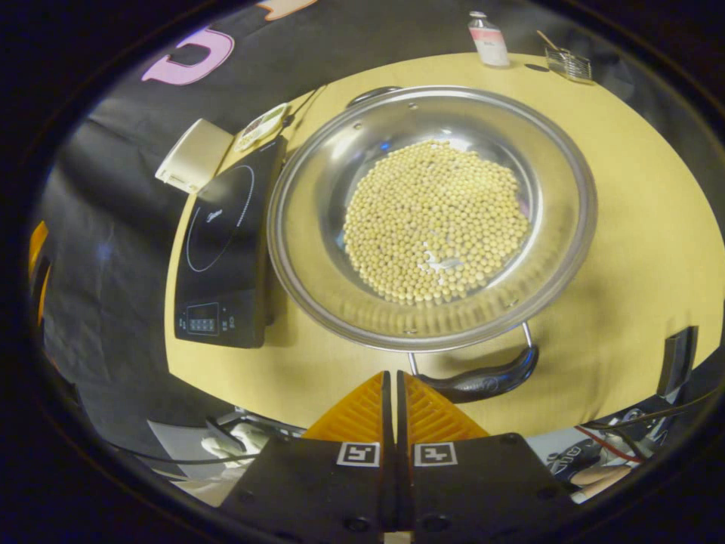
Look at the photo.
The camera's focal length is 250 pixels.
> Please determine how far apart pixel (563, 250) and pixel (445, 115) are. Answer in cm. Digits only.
19.7
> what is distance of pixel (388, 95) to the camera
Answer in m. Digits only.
0.195
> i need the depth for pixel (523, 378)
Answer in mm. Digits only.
131
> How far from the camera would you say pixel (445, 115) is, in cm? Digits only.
19.9
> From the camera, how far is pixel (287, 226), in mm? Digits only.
222
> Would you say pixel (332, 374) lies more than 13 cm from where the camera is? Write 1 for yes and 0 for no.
1
